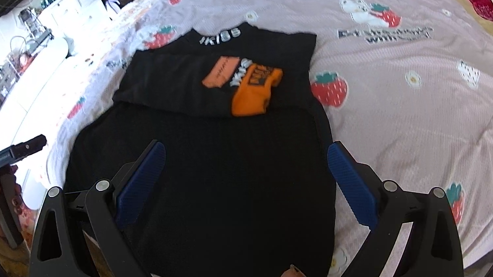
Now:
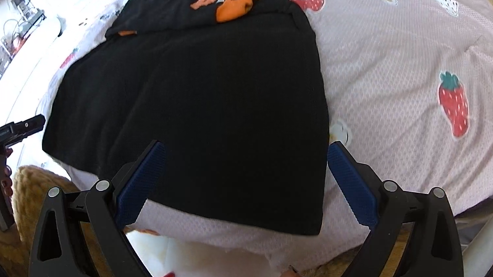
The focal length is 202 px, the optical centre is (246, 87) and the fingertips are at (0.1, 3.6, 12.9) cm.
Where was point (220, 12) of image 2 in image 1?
[236, 103]
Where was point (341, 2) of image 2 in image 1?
[364, 89]
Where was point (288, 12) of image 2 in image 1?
[309, 114]
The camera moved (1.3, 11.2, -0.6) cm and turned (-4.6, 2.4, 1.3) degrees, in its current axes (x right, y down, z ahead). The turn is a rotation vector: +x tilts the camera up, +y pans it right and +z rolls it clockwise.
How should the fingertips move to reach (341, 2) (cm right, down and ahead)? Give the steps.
Match in image 1: (364, 89)
Lens distortion: too large to triangulate
Estimated depth ~ 26.9 cm
Right of the camera ~ 14.7 cm
Down from the camera ~ -13.1 cm
From the fingertips = (right, down, depth) - fingertips = (14.7, -13.1, 26.9) - (0.1, 3.6, 12.9) = (14.6, -16.7, 14.0) cm
Between the fingers? no
